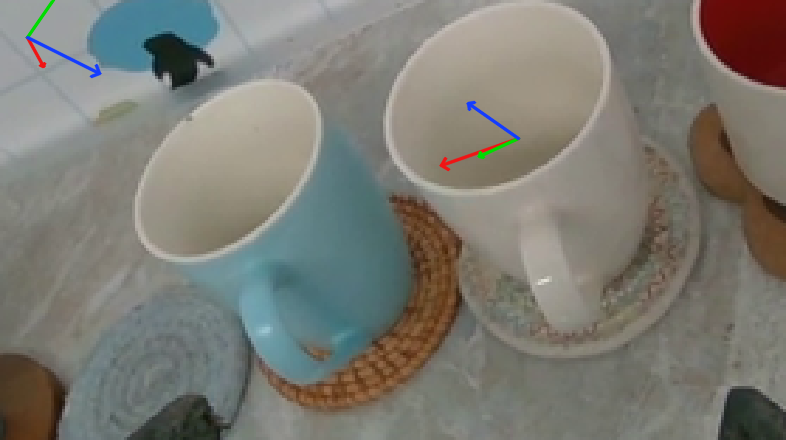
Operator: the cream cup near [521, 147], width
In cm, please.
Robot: Looks like 7.4 cm.
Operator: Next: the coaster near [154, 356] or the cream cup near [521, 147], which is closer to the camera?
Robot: The cream cup is closest.
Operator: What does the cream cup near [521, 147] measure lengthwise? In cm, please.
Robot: Around 10.9 cm long.
